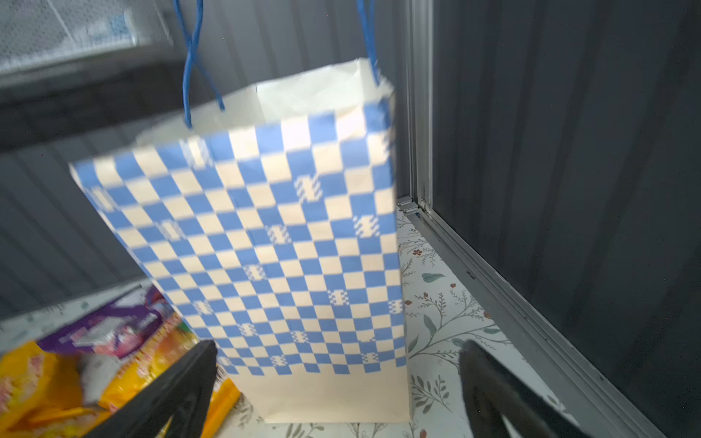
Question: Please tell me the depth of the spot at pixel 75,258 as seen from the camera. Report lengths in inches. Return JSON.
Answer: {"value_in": 20.2}

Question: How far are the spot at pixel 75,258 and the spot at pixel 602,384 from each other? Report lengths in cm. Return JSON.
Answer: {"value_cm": 87.6}

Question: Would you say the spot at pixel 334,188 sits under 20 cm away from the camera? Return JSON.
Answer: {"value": true}

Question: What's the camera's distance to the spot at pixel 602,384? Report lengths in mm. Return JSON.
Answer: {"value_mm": 263}

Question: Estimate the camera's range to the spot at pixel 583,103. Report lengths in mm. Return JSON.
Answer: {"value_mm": 222}

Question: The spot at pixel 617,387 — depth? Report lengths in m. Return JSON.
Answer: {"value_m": 0.260}

